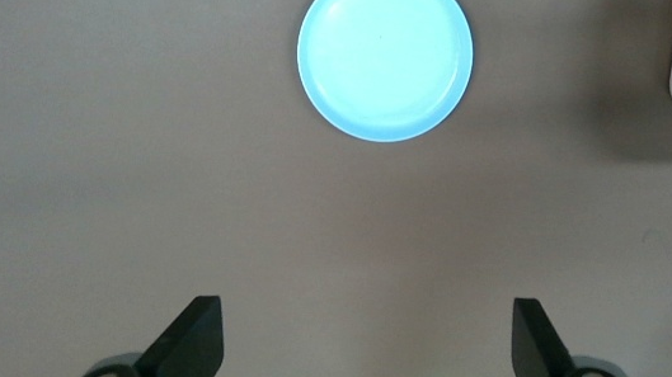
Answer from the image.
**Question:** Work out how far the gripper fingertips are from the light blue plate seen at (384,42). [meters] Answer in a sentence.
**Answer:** The gap from the gripper tips to the light blue plate is around 0.404 m.

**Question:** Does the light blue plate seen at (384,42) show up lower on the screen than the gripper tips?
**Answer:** No.

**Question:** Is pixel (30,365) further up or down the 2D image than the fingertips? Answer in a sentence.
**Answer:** In the 2D image, pixel (30,365) appears further down.

